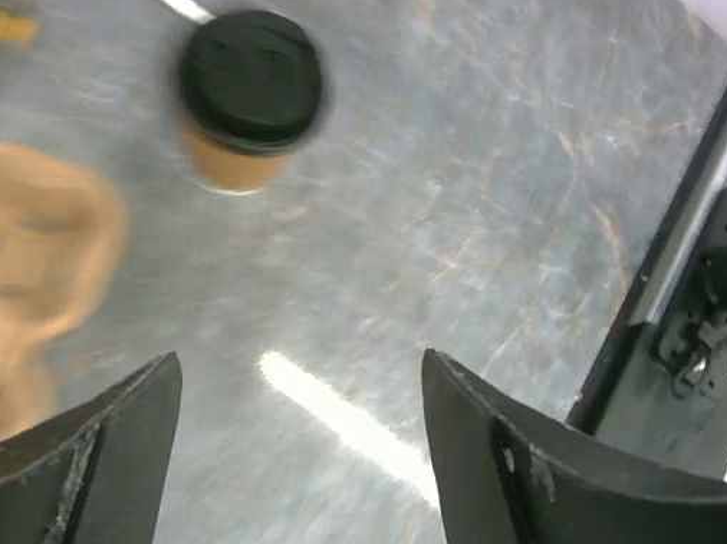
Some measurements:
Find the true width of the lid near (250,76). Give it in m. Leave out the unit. 0.076
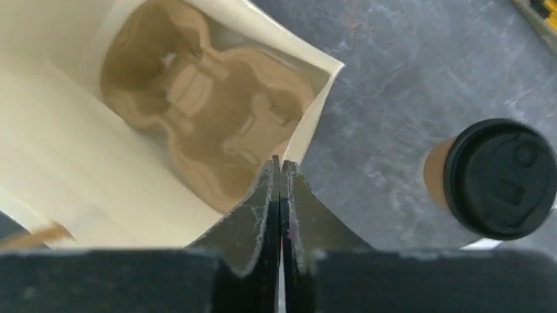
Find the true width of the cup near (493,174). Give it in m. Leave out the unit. 0.086
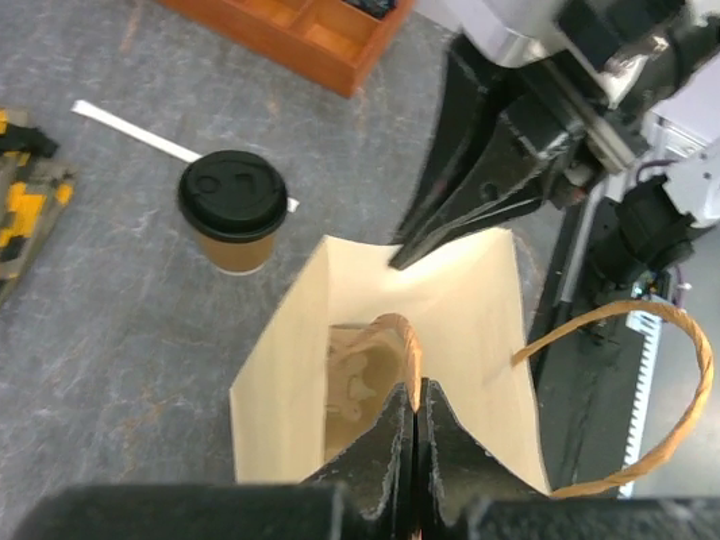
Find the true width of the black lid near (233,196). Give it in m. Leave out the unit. 0.084
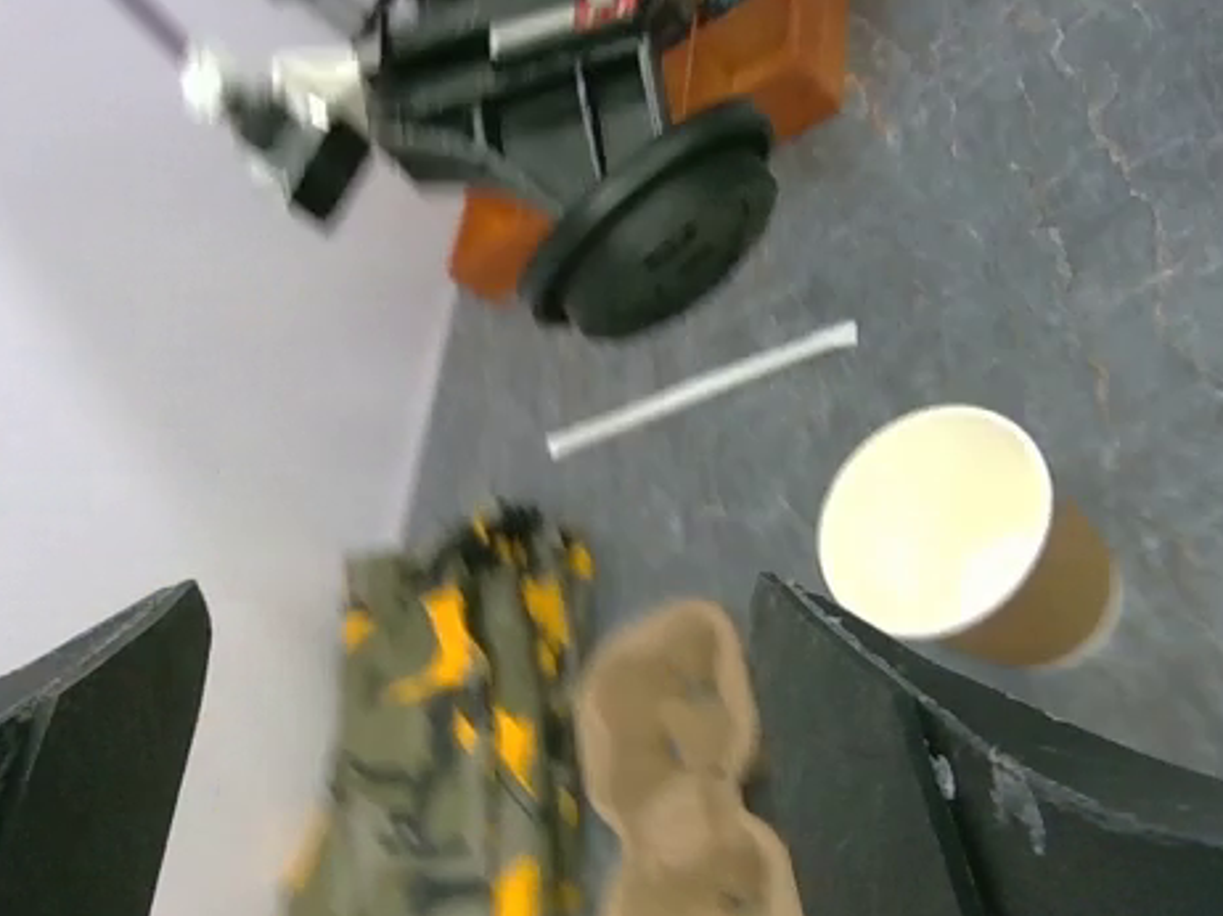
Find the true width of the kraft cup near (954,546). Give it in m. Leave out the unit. 0.081
